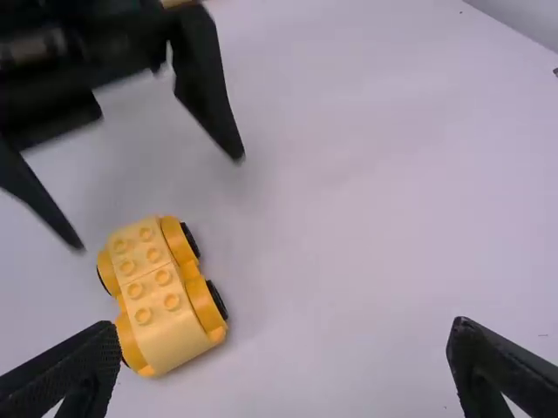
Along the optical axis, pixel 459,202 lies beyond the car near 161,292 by 0.064 m.
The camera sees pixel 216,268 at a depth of 0.238 m.
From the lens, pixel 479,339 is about 0.079 m away.
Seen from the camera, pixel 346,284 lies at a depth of 0.227 m.
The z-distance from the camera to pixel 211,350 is 0.209 m.
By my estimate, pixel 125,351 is 0.182 m from the camera.
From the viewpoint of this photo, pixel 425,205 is 0.255 m away.
